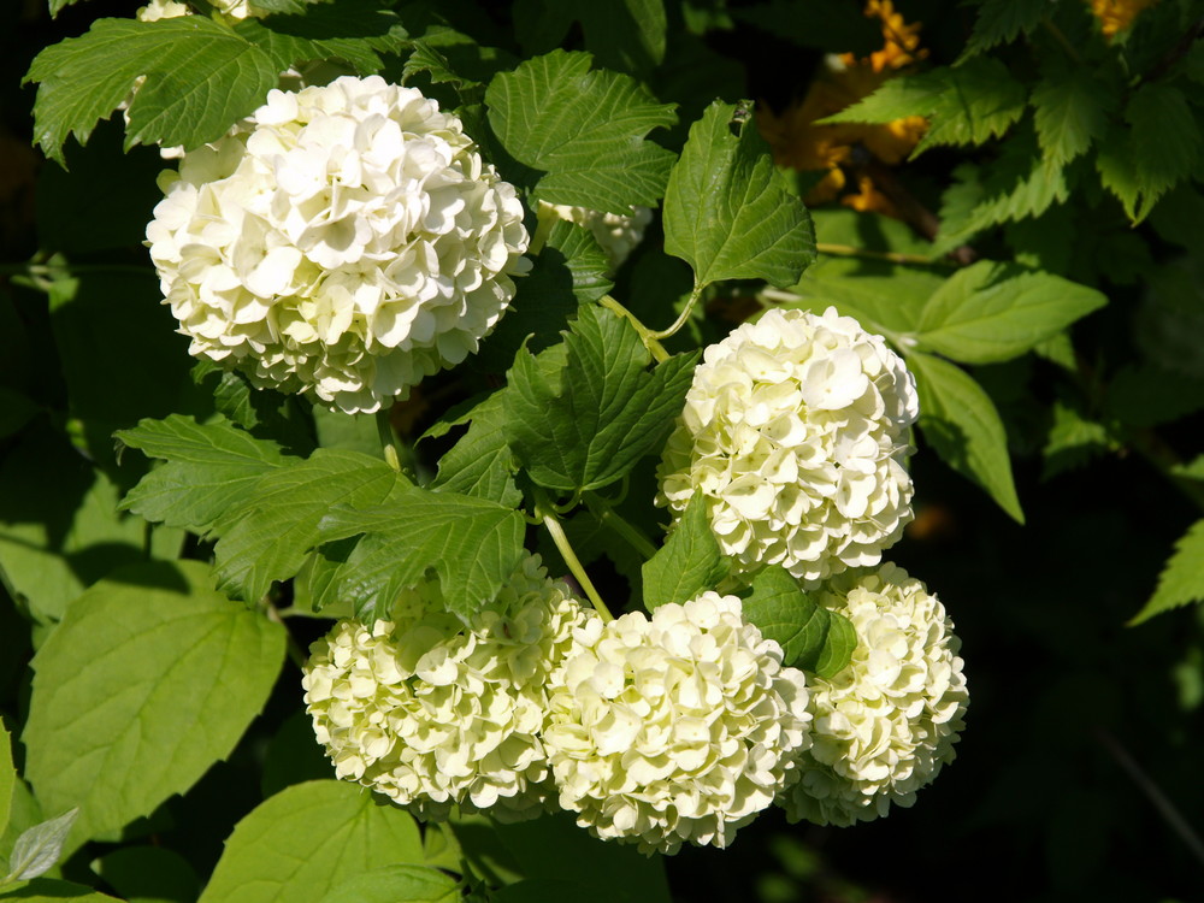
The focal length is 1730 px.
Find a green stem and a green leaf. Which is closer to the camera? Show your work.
Green stem: at (571, 556), depth ≈ 37.8 cm
Green leaf: at (145, 694), depth ≈ 44.1 cm
Comparison: 37.8 < 44.1
Closer to the camera: green stem
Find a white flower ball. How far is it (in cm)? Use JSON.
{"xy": [338, 242], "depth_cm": 35.1}
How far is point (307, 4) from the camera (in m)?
0.41
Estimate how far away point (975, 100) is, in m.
0.50
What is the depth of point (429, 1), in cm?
46.6
